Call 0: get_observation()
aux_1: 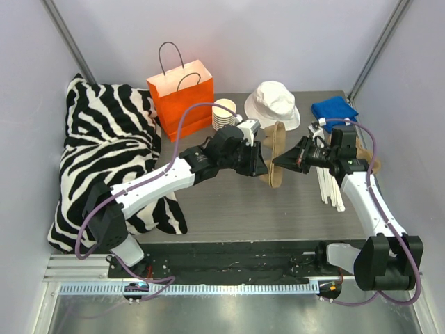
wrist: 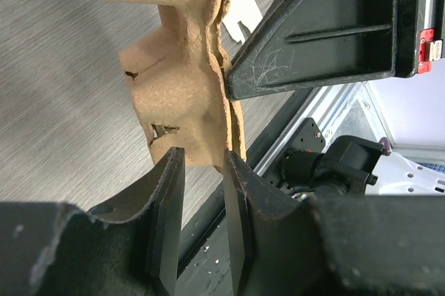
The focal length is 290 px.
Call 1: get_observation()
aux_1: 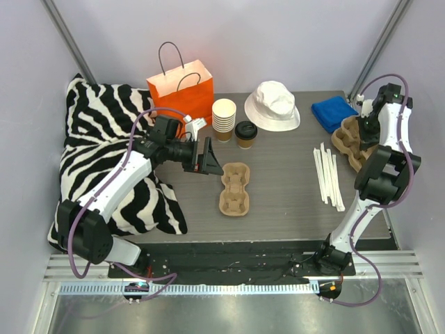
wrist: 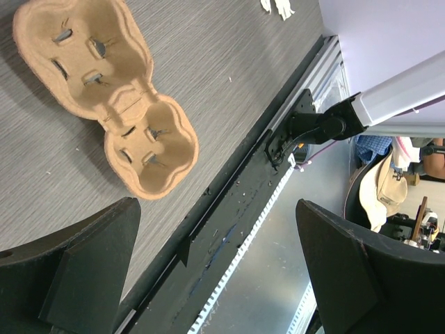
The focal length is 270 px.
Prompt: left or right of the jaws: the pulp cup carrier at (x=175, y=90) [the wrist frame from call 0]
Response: From what I can see, left.

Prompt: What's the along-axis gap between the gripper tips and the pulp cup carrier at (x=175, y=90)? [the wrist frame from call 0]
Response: 0.025 meters or so.

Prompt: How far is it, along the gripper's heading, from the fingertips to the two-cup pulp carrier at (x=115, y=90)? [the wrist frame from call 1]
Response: 0.145 meters ahead.

